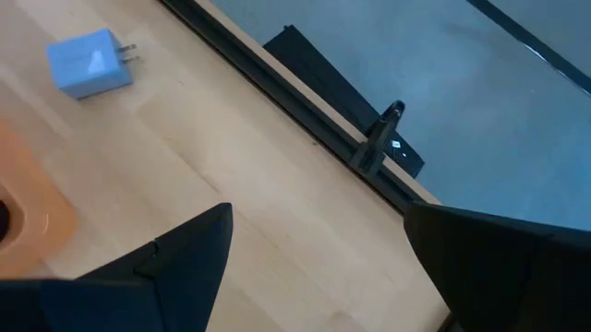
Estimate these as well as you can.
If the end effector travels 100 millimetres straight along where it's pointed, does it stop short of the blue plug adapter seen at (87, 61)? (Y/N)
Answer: Y.
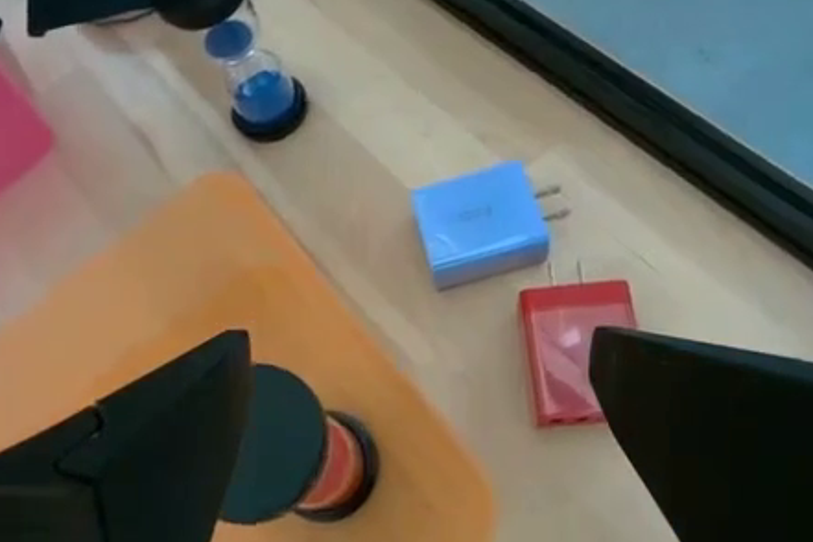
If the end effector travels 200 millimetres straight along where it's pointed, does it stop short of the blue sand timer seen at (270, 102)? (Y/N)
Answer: Y.
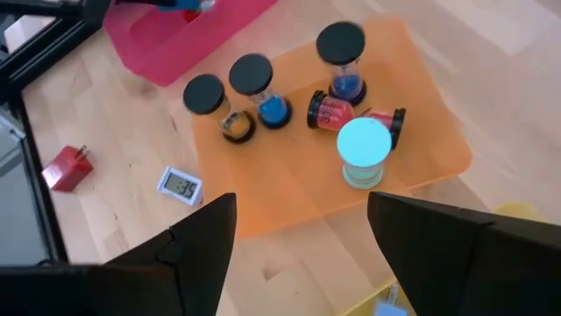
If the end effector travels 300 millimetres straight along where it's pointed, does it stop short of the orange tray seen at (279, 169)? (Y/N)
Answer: N.
